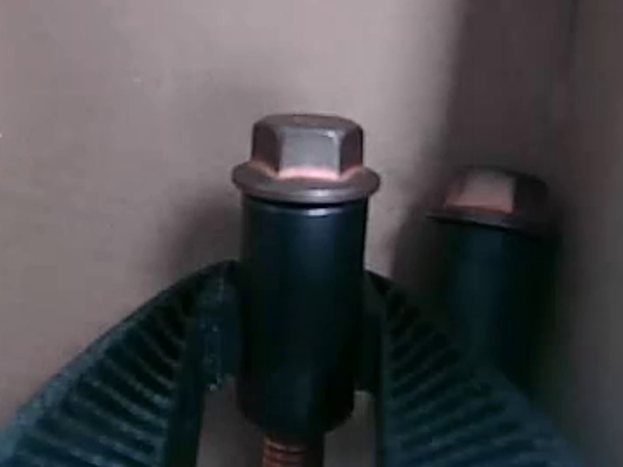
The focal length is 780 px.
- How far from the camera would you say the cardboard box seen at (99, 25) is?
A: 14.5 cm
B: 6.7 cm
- A
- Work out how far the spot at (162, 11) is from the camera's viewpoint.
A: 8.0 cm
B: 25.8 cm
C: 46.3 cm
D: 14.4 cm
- D
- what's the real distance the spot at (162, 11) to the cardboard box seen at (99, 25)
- 1.2 cm
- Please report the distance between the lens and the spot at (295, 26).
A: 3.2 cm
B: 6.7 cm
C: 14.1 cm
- C
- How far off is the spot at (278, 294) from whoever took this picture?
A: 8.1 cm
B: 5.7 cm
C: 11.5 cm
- C
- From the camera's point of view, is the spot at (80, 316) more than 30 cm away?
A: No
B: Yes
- A
